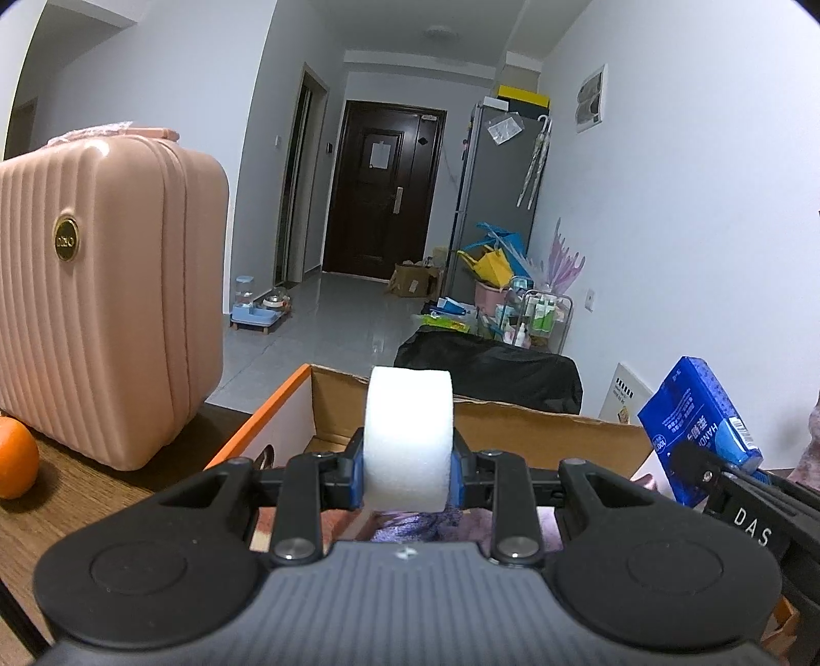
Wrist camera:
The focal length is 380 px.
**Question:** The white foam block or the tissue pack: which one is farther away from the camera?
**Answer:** It would be the tissue pack.

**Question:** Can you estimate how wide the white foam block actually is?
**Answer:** Roughly 2.9 cm.

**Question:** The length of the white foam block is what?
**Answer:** Maybe 5.1 cm.

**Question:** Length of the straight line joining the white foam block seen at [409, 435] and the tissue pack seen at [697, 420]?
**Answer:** It's about 15.7 cm.

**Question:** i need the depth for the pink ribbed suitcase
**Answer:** 16.2 cm or so.

